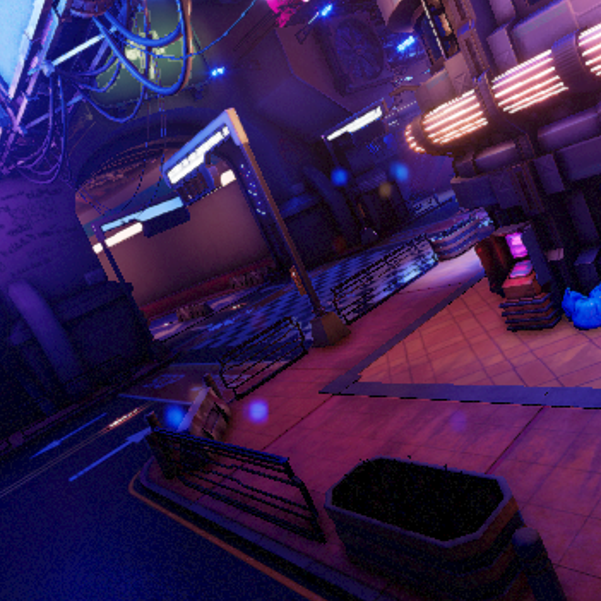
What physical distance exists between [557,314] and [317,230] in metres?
25.9

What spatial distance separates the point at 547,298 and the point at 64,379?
71.3ft

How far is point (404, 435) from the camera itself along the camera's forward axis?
29.4 feet

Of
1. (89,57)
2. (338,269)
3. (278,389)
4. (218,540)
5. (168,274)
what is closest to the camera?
(218,540)

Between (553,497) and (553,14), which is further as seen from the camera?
(553,14)

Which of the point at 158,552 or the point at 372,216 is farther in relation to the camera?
the point at 372,216

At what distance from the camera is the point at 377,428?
31.6 feet

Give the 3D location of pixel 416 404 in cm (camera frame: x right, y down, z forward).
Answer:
(208, 184, 983)

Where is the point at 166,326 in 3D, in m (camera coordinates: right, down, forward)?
(-9.82, 1.81, 40.58)

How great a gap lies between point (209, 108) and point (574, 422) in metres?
30.0

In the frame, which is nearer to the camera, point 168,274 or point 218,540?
point 218,540

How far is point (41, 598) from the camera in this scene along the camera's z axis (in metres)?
9.65

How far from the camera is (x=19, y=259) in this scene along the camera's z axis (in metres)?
26.1

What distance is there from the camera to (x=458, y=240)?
1947cm

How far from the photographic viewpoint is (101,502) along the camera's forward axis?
12657 mm

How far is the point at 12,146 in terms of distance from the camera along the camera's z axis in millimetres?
21565

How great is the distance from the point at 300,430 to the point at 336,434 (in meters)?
1.11

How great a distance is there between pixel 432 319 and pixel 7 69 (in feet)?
46.3

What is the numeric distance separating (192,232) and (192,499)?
125 feet

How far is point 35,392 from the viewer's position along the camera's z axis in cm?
2645

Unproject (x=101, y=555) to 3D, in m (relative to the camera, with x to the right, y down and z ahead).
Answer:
(-3.59, 4.60, 10.16)

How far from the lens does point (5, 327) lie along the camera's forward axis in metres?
28.0

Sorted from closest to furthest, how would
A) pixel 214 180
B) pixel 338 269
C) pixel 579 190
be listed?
pixel 579 190 < pixel 214 180 < pixel 338 269
